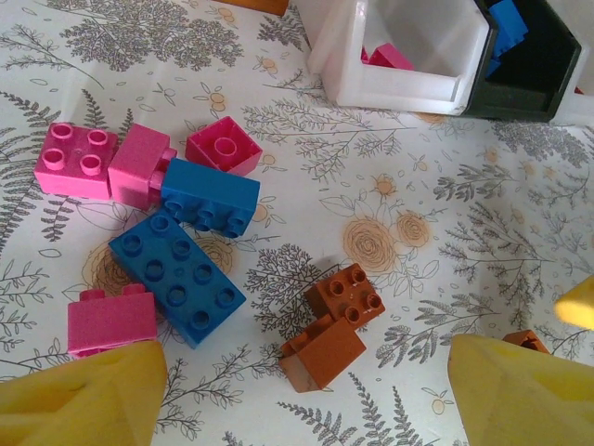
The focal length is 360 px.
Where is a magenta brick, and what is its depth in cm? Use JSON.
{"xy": [221, 146], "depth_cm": 21.6}
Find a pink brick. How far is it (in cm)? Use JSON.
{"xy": [77, 153], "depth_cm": 18.1}
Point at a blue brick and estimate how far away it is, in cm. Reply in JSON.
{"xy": [158, 255], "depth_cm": 17.3}
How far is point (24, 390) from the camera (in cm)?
6.8
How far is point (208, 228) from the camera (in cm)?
20.0
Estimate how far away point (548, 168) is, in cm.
36.6
